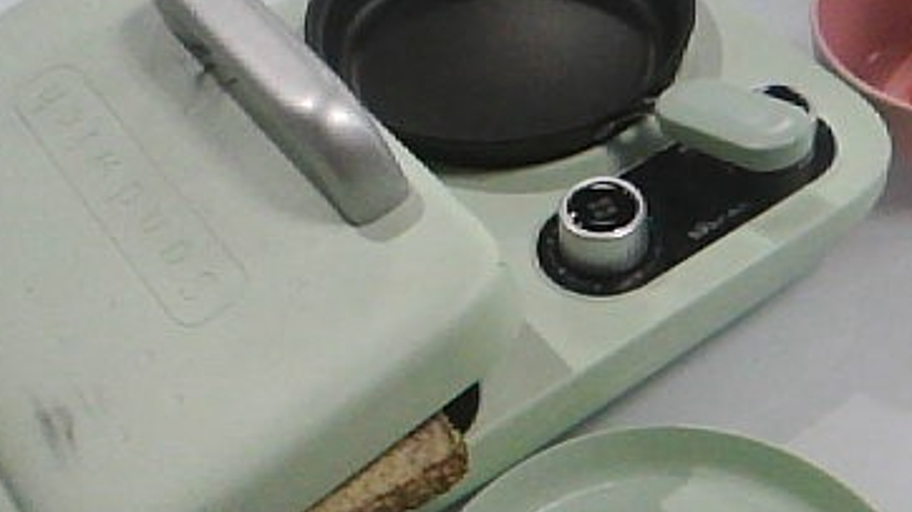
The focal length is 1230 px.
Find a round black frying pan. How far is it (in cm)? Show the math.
Position in the image: (507, 29)
Opposite edges: (306, 29), (691, 29)
Size in the image = 691 − 306 = 385 px
Real size ≈ 16.4 cm
Distance from the camera = focal length × real size / size in the image = 1230 × 16.4 / 385 = 52.4 cm
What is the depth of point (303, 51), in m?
0.390
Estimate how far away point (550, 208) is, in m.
0.481
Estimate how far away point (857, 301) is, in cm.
52.3
